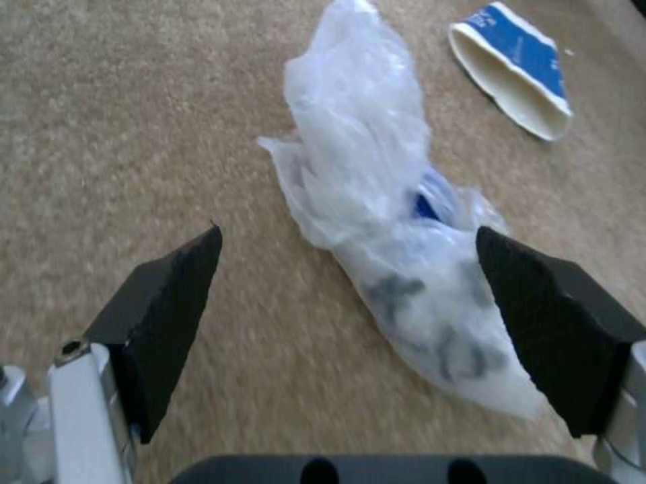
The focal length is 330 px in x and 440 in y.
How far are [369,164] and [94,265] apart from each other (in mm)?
113

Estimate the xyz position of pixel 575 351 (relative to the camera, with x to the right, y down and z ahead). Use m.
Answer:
(0.066, 0.022, 0.084)

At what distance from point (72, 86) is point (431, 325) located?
0.592 feet

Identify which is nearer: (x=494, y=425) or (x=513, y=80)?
(x=494, y=425)

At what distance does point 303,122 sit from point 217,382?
3.45 inches

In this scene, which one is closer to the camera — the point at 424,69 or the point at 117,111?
the point at 117,111

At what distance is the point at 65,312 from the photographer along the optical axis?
11.4 centimetres

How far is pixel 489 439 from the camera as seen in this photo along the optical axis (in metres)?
0.148

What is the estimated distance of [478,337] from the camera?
13.4cm

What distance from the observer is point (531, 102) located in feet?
0.939

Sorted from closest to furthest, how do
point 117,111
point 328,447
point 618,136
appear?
point 328,447 < point 117,111 < point 618,136

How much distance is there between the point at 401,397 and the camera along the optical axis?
14.3cm

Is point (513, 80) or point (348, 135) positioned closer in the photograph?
point (348, 135)

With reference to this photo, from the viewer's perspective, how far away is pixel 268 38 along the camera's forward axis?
0.212 m

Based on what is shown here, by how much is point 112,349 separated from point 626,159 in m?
0.442

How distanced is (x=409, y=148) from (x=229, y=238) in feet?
0.282

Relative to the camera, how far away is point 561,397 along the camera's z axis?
0.090 m

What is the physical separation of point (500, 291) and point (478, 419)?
6.1cm

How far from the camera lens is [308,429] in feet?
0.410

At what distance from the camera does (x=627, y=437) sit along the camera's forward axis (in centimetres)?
7.3

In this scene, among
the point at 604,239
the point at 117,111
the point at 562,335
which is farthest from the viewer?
the point at 604,239

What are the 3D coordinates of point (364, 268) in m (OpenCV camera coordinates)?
(0.018, 0.009, 0.142)

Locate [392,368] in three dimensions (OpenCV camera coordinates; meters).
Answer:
(0.031, 0.043, 0.147)
